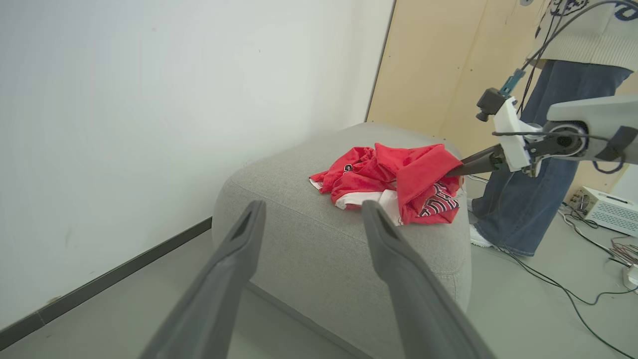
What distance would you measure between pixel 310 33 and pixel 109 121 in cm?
80.6

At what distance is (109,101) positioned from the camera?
48.7 cm

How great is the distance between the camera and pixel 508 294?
2.612ft

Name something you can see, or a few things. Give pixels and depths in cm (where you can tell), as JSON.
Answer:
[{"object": "clothing", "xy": [398, 174], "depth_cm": 39.8}, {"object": "seat", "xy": [279, 174], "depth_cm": 55.2}, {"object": "white box", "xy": [605, 209]}]

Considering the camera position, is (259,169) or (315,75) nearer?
(259,169)

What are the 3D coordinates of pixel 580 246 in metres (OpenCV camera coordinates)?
(1.331, 0.380, 1.164)

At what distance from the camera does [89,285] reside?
0.558 m

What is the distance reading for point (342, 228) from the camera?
437 millimetres

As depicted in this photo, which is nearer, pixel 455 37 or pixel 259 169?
pixel 259 169

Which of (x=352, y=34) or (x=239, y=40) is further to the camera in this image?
(x=352, y=34)

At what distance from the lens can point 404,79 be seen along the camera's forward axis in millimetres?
1785

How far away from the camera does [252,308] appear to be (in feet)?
2.016

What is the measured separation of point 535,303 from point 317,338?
0.751 metres

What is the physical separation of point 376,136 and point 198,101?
0.583 meters

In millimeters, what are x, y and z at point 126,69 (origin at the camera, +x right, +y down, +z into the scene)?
(-402, -214, 495)

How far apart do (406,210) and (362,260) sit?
0.364 feet

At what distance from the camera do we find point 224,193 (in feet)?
1.791

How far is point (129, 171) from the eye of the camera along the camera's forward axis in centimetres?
56.7
